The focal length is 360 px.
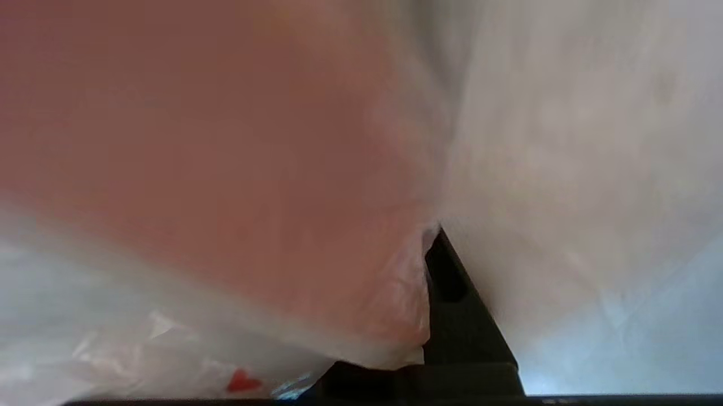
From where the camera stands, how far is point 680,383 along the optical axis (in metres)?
0.512

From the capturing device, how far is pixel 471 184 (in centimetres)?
42.3

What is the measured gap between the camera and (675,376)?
528 millimetres

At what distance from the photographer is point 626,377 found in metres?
0.560
